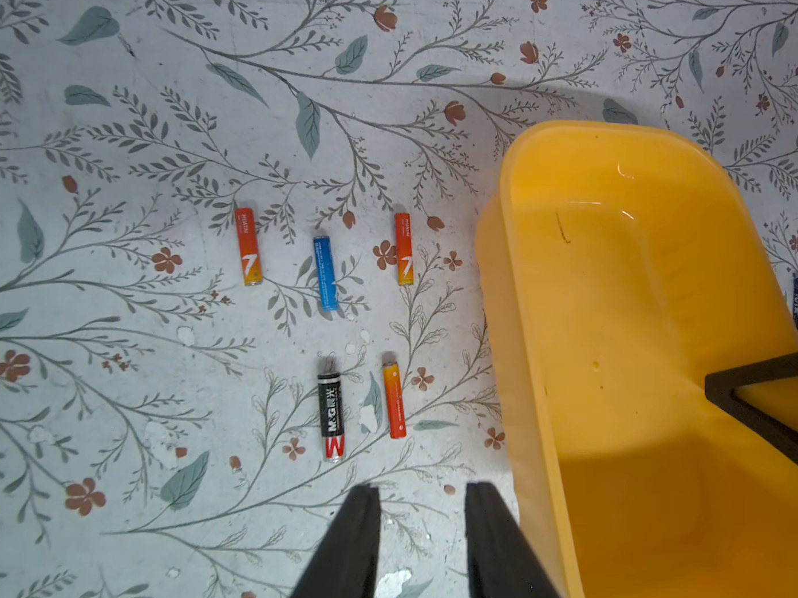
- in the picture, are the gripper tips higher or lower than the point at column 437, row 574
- In the picture, the gripper tips appear higher than the point at column 437, row 574.
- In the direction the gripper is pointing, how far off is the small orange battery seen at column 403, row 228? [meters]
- Moving straight along its axis, the tool tip reaches the level of the small orange battery seen at column 403, row 228 after 0.172 m.
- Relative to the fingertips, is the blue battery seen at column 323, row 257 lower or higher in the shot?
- The blue battery seen at column 323, row 257 is higher in the shot.
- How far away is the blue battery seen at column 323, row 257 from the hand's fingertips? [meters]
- Right now, the blue battery seen at column 323, row 257 is 0.169 m from the gripper tips.
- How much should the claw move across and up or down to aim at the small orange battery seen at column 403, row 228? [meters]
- To face the small orange battery seen at column 403, row 228 head-on, the hand should translate 0.019 m to the left and 0.008 m up.
